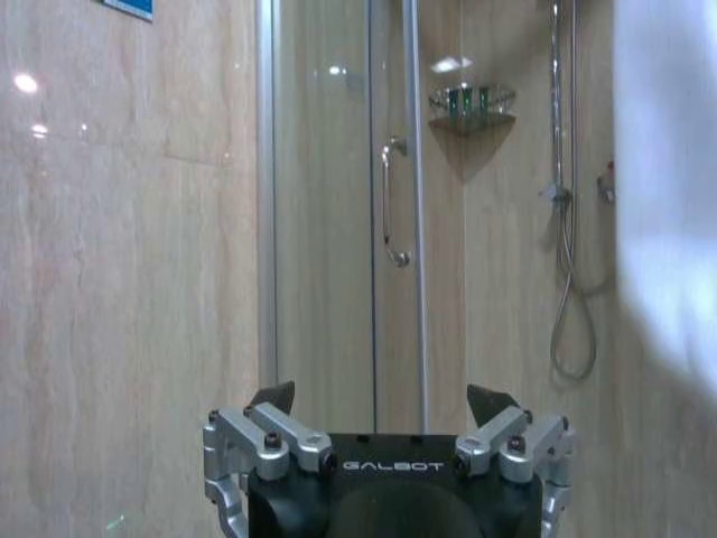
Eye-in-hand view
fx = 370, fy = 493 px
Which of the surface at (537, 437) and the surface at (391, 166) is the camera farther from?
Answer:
the surface at (391, 166)
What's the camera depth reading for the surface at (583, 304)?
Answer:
about 1155 mm
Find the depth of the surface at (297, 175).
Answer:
about 847 mm
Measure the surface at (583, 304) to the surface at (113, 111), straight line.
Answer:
about 1311 mm
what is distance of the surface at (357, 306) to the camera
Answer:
about 667 mm
